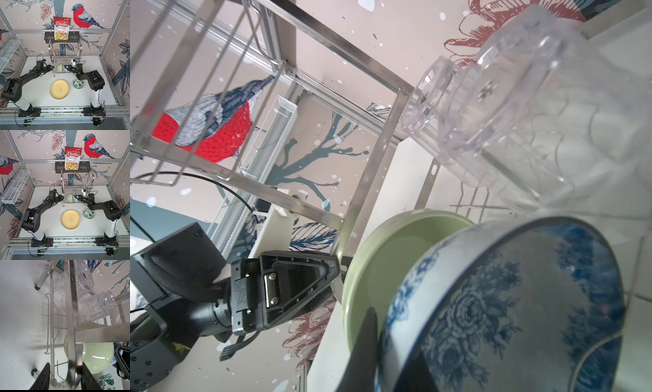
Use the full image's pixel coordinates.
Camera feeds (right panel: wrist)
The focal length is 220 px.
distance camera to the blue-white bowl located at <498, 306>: 13 cm.
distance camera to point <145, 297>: 23 cm.
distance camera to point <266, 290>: 21 cm.
